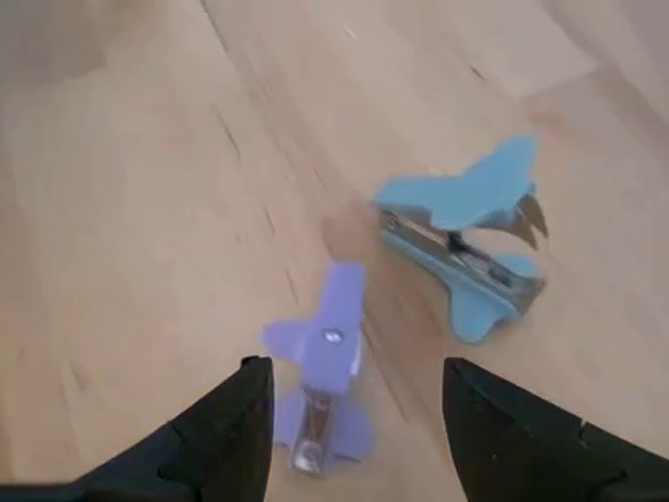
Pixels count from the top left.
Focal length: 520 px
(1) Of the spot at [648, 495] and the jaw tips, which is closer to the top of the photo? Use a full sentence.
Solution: The jaw tips are closer to the top edge than the spot at [648, 495].
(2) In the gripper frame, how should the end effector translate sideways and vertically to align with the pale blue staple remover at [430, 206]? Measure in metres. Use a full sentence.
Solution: The in-plane displacement from the gripper axis to the pale blue staple remover at [430, 206] amounts to 0.021 m right and 0.030 m up.
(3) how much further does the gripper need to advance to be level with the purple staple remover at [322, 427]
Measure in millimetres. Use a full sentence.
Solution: To be level with the purple staple remover at [322, 427], the gripper must still advance 24 mm.
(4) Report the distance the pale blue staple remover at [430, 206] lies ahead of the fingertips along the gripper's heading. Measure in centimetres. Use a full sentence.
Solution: Ignoring sideways offset, the pale blue staple remover at [430, 206] is ahead of the fingertips along the tool axis by 4.2 cm.
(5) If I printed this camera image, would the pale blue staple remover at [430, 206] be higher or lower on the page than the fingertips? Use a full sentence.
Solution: In the camera image, the pale blue staple remover at [430, 206] appears higher than the fingertips.
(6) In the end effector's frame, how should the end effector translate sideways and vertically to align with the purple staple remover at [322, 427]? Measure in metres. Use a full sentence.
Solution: To line the gripper up with the purple staple remover at [322, 427] in its own frame, it should move 0.008 m left and 0.027 m down.
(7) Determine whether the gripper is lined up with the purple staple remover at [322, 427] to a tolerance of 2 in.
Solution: yes
